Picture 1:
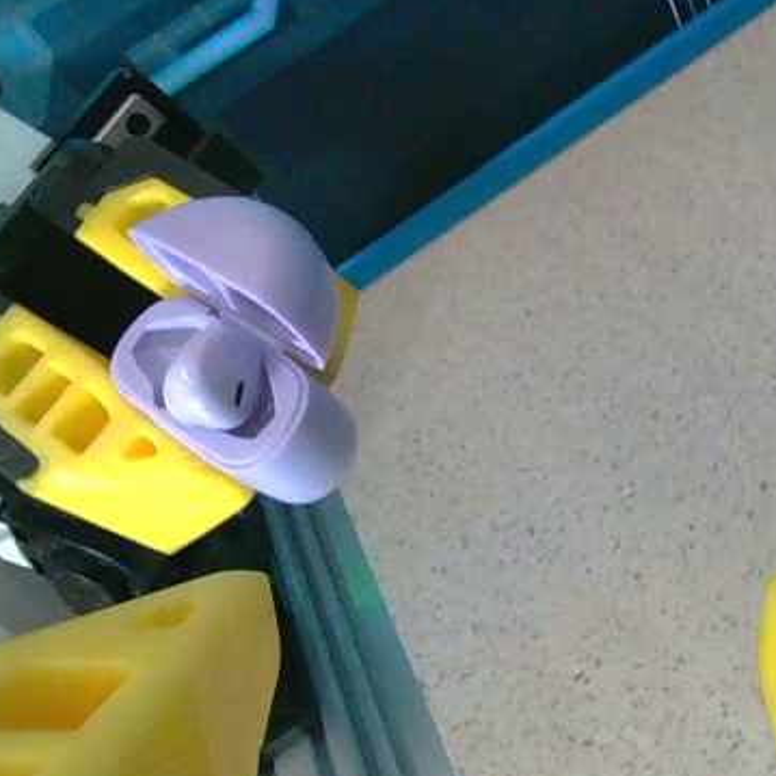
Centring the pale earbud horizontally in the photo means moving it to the right.
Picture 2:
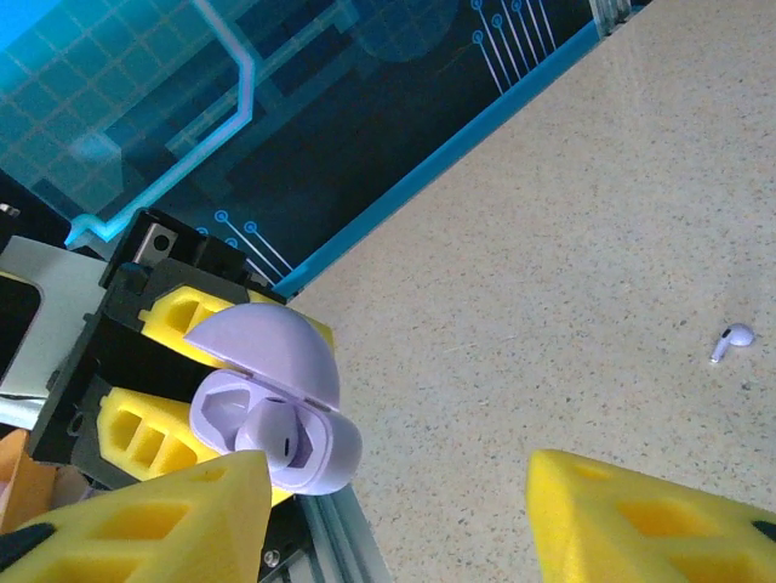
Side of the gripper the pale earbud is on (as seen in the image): right
